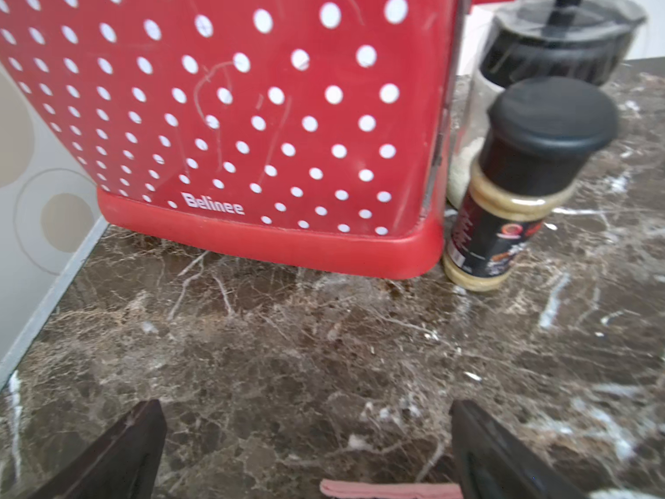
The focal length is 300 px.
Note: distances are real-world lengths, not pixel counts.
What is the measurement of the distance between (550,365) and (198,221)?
0.22 metres

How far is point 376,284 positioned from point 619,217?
0.17 metres

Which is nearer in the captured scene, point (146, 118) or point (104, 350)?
point (146, 118)

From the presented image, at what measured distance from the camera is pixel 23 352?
235mm

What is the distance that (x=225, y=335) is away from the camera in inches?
7.30

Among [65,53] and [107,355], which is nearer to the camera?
[65,53]

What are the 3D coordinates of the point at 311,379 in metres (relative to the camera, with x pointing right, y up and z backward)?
(-0.013, -0.069, -0.168)

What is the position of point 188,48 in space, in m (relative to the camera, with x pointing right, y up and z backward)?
(-0.058, 0.075, -0.112)

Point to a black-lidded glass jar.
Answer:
[562, 32]

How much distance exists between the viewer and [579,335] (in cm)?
17.5

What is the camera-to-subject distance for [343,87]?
112mm

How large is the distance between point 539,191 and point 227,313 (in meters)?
0.18

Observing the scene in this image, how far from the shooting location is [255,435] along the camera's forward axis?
153 millimetres

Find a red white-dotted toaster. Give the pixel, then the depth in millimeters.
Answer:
[252, 120], 129 millimeters

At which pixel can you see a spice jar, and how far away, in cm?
(516, 188), 12.7 cm

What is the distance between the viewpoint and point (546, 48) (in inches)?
5.69

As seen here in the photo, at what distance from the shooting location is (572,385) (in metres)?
0.16

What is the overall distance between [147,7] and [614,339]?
0.26 m

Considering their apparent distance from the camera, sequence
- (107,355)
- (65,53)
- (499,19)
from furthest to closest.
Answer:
1. (107,355)
2. (499,19)
3. (65,53)

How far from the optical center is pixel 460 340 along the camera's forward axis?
0.578 feet
